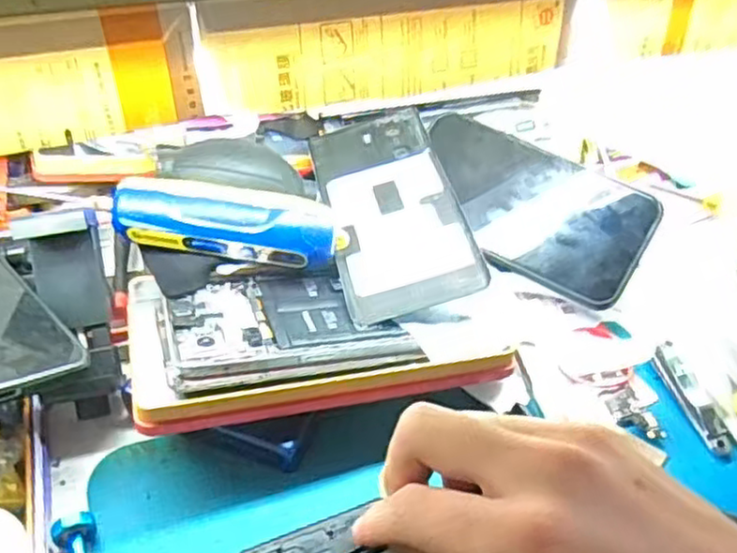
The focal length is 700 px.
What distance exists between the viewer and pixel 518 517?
208 millimetres

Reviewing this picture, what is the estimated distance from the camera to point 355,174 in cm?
42.4

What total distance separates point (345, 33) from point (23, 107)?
120 mm

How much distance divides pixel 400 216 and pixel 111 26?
19.3cm

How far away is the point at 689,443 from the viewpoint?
339 mm

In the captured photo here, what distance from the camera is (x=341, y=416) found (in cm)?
33.4

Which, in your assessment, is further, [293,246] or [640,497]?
[293,246]

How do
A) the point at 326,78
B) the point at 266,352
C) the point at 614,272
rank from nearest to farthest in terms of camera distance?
1. the point at 326,78
2. the point at 266,352
3. the point at 614,272

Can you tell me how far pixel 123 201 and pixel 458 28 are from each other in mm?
188

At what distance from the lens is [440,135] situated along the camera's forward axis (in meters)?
0.43

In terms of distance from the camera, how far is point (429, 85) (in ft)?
0.96

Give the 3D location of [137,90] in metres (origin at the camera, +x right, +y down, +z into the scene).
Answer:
(-0.084, -0.068, 0.255)

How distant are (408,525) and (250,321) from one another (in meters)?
0.15

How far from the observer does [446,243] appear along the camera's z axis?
0.38 metres

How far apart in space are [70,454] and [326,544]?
132mm

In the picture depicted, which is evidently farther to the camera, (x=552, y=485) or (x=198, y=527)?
(x=198, y=527)

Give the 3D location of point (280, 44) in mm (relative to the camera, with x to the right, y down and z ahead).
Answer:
(-33, -88, 266)

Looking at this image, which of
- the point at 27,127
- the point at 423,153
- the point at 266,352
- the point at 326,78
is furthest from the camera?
the point at 423,153

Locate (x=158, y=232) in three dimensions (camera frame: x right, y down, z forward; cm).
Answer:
(-10.7, -2.2, 35.9)

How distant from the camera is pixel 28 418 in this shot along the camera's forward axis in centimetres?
31.9

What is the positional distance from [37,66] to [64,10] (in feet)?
0.07

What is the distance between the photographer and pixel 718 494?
1.053 ft

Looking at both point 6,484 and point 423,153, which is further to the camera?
point 423,153
